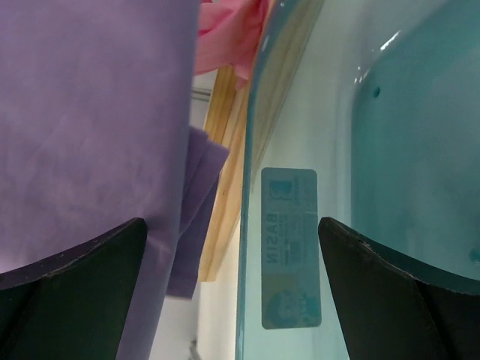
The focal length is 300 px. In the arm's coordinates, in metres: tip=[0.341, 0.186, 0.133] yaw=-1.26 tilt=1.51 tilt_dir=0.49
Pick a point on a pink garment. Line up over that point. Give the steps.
Pink garment: pixel (230, 28)
Where the gripper would land: (410, 243)
Error right in the picture ≈ -0.080 m
Error up in the picture ≈ 0.286 m
Picture right, in the arm's axes = (cos(yaw), sin(yaw)) = (cos(-1.26), sin(-1.26)) = (0.306, -0.952)
Picture up, in the arm's axes = (-sin(yaw), cos(yaw)) = (0.952, 0.306)
Move = error right × picture right + error up × picture up = -0.080 × (0.306, -0.952) + 0.286 × (0.952, 0.306) = (0.248, 0.164) m
Goal = tip + move = (0.341, 0.186) + (0.248, 0.164) = (0.589, 0.350) m
Distance to move = √(0.248² + 0.164²) = 0.297 m
Lined up to begin with (within 0.02 m)? 0.297 ≥ 0.02, so no
